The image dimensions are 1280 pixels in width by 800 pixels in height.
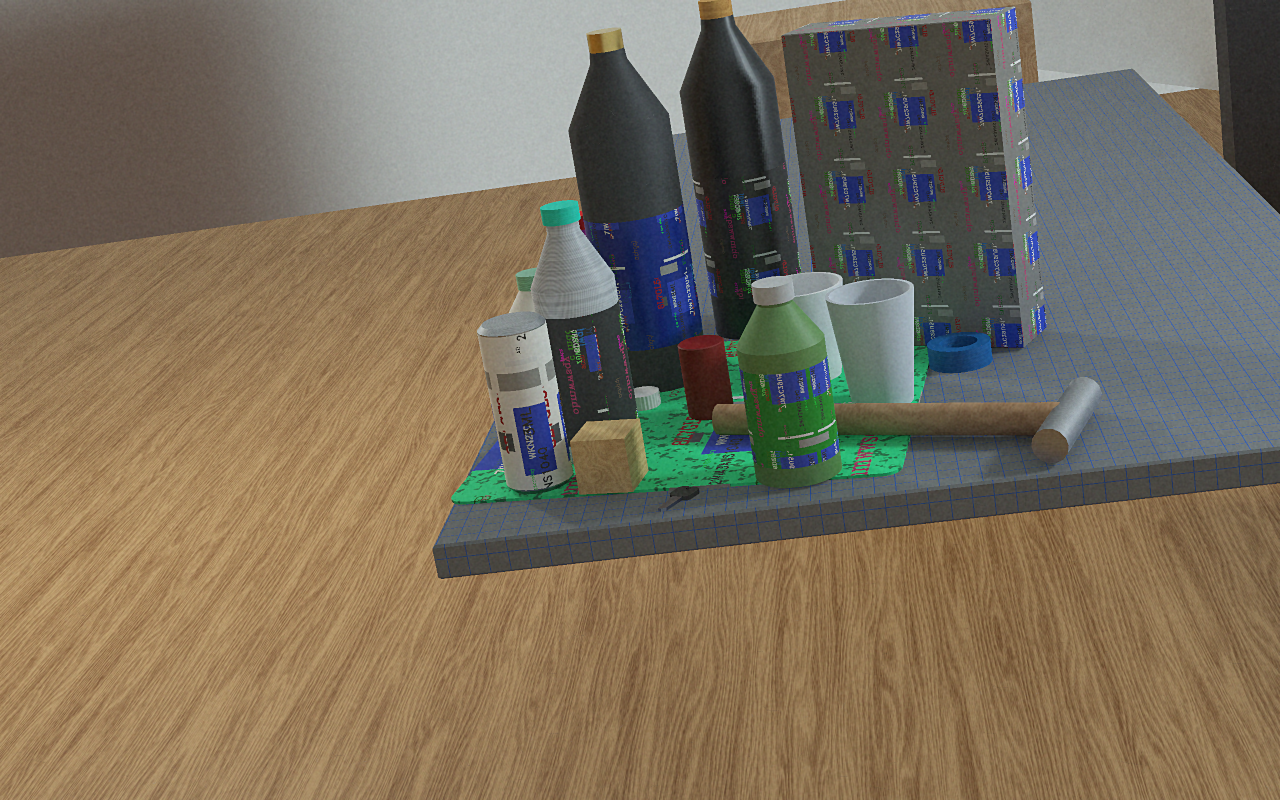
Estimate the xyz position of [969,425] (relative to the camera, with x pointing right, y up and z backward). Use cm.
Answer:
(24.7, -1.9, -142.3)

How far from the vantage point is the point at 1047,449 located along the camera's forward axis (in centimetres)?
135.7

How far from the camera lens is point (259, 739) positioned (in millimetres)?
2640

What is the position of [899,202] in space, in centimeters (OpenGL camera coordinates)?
(22.3, 16.9, -163.1)

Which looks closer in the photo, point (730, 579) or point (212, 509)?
point (730, 579)

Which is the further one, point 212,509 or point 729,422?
point 212,509

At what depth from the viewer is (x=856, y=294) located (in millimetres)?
1549

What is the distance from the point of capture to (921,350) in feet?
5.436

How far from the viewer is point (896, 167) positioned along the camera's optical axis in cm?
162.1

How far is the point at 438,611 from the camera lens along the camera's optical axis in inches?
116.70

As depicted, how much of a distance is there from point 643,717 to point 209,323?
2829mm

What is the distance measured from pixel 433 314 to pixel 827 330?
321.4 centimetres

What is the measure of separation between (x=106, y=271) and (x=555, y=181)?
1434mm

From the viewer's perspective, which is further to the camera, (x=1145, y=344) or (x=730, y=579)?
(x=730, y=579)

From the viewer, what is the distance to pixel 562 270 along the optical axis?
4.826 feet

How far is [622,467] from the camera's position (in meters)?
1.435

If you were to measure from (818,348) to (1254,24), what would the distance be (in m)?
3.186

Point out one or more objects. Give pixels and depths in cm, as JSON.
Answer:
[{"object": "cap", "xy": [647, 397], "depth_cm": 161.8}, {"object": "bottle", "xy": [787, 391], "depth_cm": 137.1}]
